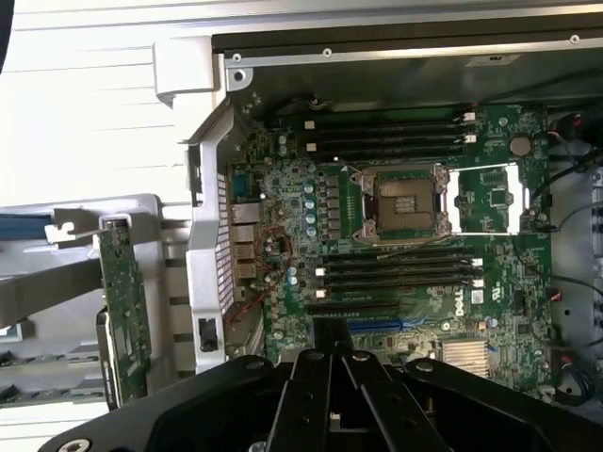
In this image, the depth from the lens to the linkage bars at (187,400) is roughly 3.4 in.
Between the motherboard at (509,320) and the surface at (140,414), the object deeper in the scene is the motherboard at (509,320).
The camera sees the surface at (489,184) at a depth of 13.9 in.
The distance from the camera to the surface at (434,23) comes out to 8.2 in.
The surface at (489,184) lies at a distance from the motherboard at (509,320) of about 5.3 in.
